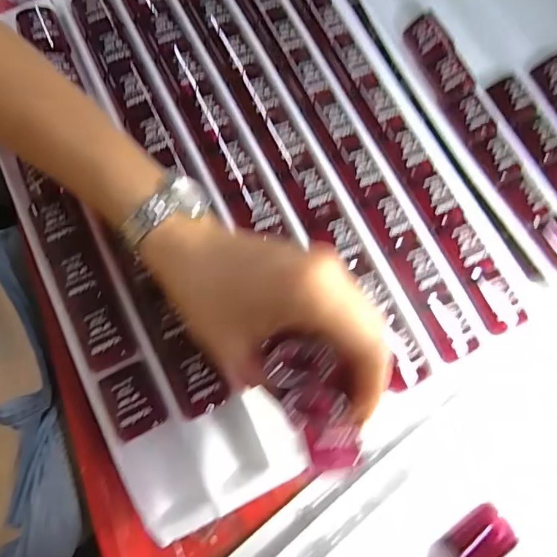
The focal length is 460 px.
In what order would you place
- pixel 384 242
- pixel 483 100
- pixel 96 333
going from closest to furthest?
pixel 96 333, pixel 384 242, pixel 483 100

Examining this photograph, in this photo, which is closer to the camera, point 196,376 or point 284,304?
point 284,304

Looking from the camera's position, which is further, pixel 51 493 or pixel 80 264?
pixel 51 493

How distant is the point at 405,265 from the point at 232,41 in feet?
0.692

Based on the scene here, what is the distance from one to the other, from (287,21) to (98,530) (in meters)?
0.416

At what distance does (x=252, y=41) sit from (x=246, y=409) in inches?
10.63

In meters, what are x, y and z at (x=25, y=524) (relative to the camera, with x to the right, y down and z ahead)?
(-0.215, 0.206, 0.382)

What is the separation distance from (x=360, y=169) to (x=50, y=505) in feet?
1.221

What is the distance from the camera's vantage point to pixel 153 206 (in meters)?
0.219

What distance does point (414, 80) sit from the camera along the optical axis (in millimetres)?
432

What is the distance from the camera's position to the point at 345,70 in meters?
0.353

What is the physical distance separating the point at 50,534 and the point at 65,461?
0.195ft

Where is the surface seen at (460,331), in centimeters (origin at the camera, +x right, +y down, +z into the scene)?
(11.6, 3.3, 31.8)

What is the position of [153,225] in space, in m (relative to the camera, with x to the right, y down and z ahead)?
(-0.061, -0.026, 0.217)

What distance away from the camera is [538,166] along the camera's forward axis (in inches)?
16.51

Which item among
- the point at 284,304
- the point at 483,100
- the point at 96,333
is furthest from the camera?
the point at 483,100

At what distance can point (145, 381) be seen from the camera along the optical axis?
0.288m

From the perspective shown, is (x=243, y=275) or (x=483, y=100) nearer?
(x=243, y=275)

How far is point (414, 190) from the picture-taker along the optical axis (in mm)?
342

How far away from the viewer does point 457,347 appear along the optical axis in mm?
318

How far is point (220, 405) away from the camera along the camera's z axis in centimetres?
29.4

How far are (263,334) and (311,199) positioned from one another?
13.9 cm

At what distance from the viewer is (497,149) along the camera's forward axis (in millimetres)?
416
